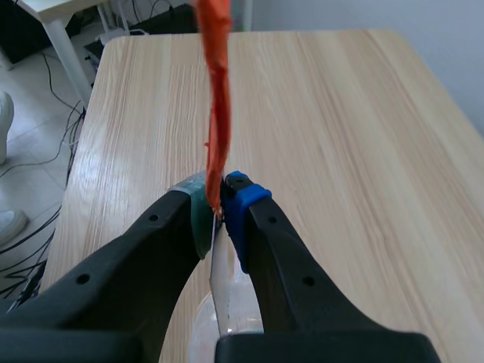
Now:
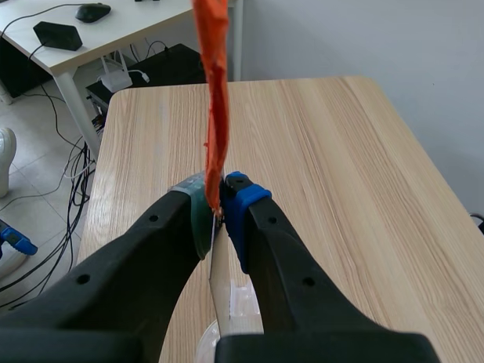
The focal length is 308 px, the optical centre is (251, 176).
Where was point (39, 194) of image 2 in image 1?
[38, 162]
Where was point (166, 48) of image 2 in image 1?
[171, 7]
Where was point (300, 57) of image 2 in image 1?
[315, 19]
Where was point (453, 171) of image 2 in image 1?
hidden
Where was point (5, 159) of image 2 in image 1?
[2, 124]
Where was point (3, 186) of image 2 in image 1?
[1, 153]
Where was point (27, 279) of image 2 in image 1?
[24, 245]
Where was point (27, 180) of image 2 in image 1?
[25, 148]
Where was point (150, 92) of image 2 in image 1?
[150, 40]
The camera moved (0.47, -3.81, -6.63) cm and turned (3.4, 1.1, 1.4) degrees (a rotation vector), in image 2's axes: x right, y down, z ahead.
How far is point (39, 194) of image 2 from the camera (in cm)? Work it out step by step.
Same point in image 1: (38, 162)
Lens distortion: small
With the camera's turn undone = (38, 162) rotated by (-3.4, -1.1, -1.4) degrees = (29, 186)
Parallax in x = 29 − 39 = -10 px
Pixels from centre = 29 − 251 = -222 px
Depth = (focal length × move right − pixels from centre × move ahead) ÷ parallax = (308 × 0.47 − (-222) × (-6.63)) ÷ (-10) = (144.76 − 1471.86) ÷ (-10) = -1327.1 ÷ (-10) = 132.7 cm
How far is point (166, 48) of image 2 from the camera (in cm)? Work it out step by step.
Same point in image 1: (171, 7)
Lens distortion: small
With the camera's turn undone = (171, 7) rotated by (-3.4, -1.1, -1.4) degrees = (163, 31)
Parallax in y = 31 − 48 = -17 px
Pixels from centre = 31 − 176 = -145 px
Depth = (focal length × move down − pixels from centre × move ahead) ÷ parallax = (308 × (-3.81) − (-145) × (-6.63)) ÷ (-17) = (-1173.48 − 961.35) ÷ (-17) = -2134.83 ÷ (-17) = 125.6 cm
